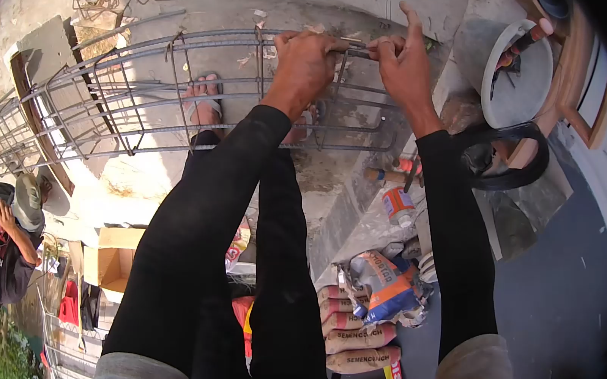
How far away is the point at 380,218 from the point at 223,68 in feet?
2.45

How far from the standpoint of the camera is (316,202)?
3.746 feet

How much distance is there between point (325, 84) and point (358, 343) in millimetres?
1501

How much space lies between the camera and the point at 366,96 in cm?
67.1

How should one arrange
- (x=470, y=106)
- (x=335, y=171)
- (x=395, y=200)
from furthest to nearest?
(x=335, y=171)
(x=395, y=200)
(x=470, y=106)

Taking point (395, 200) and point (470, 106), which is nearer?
point (470, 106)

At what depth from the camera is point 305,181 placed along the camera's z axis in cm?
99.8

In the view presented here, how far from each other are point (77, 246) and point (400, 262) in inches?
83.88

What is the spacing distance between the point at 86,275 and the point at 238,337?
1.21 metres

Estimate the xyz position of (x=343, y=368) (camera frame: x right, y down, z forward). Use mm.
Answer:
(282, 1113, 1136)

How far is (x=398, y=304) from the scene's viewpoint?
0.87m

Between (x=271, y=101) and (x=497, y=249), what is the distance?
98.9cm

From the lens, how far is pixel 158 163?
2.592ft

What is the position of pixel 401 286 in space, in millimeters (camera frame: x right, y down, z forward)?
(452, 427, 926)

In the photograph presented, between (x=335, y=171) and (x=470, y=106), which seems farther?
(x=335, y=171)

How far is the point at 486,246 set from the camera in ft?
0.77

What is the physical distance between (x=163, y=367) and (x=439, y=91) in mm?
656

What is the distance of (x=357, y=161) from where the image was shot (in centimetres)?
87.4

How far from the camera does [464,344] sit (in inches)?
6.41

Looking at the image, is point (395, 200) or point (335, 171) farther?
point (335, 171)

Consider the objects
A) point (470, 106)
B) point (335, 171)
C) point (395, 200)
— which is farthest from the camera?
point (335, 171)

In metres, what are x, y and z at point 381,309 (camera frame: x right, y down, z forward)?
(0.352, 0.513, 0.882)

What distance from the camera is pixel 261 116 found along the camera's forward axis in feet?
0.87
